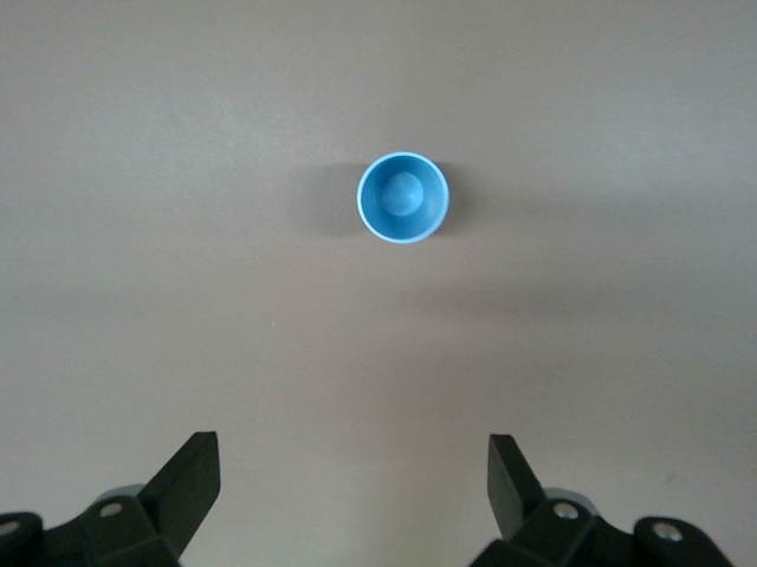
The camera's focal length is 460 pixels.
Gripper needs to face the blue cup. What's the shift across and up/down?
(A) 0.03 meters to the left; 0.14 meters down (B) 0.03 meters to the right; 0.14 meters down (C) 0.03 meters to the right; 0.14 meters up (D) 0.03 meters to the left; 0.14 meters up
C
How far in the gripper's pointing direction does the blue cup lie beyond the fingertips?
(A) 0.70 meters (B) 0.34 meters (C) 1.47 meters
B
